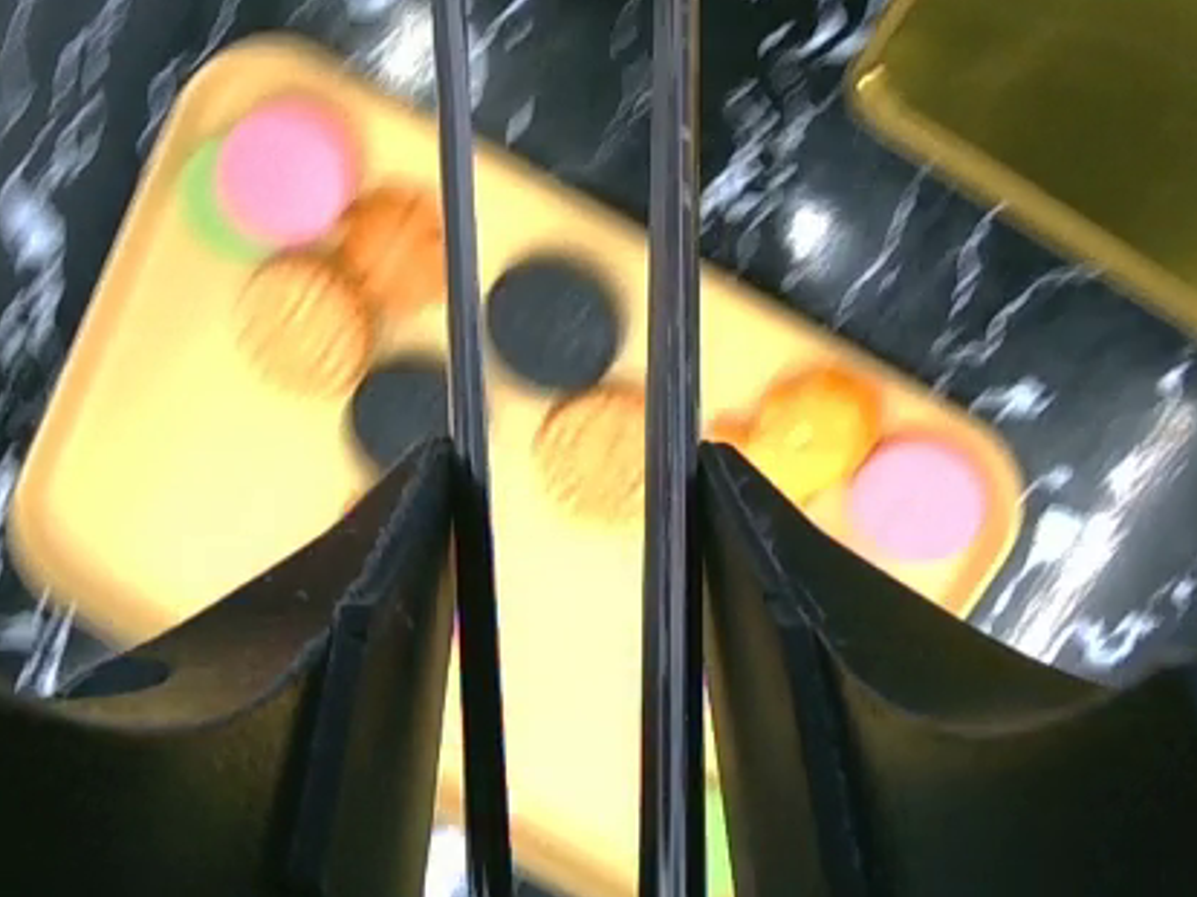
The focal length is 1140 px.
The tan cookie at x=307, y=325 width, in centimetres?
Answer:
4.9 centimetres
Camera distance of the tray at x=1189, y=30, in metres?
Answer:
0.337 metres
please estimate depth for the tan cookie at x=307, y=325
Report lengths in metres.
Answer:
0.376 metres
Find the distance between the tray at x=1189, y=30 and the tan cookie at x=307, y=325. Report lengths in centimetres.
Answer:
29.0 centimetres
